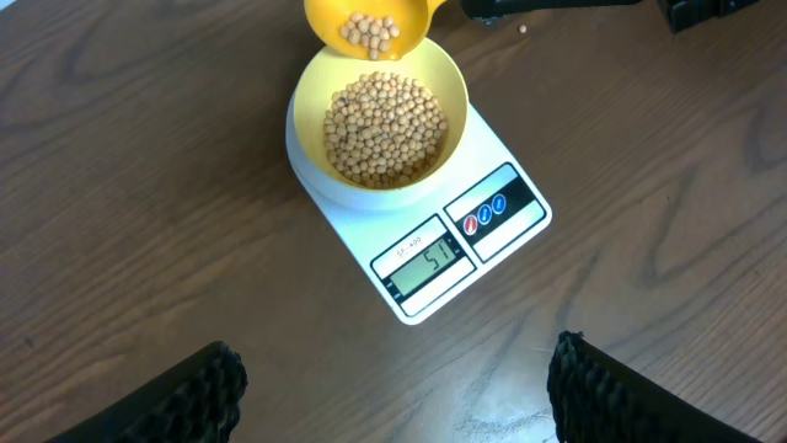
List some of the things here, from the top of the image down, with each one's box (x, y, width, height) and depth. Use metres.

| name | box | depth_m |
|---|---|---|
| yellow bowl | [293, 39, 176, 168] | 0.291 |
| white digital kitchen scale | [287, 102, 265, 223] | 0.317 |

